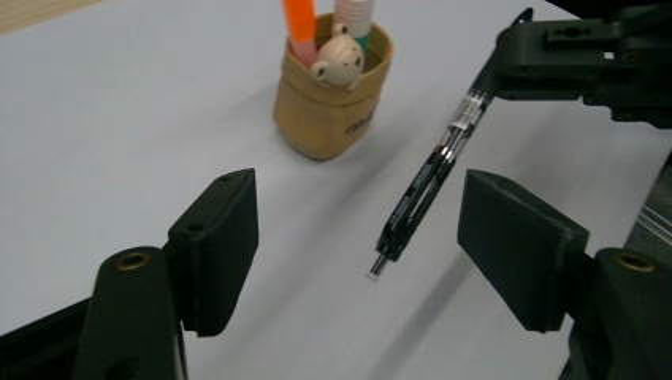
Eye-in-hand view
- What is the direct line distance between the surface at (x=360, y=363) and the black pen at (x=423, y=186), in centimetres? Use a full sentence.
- In the real scene, the surface at (x=360, y=363) and the black pen at (x=423, y=186) are separated by 12.2 centimetres, point to point.
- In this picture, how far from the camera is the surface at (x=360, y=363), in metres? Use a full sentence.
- The distance between the lens and the surface at (x=360, y=363) is 0.203 metres.
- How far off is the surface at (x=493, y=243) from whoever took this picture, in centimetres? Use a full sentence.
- Relative to the camera, the surface at (x=493, y=243) sits at a depth of 9.0 centimetres.
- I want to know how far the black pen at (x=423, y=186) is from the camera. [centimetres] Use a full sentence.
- The estimated depth of the black pen at (x=423, y=186) from the camera is 14.5 centimetres.
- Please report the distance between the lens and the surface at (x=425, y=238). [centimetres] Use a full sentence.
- From where the picture was taken, the surface at (x=425, y=238) is about 25.1 centimetres away.
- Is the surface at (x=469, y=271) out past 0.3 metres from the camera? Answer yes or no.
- No.
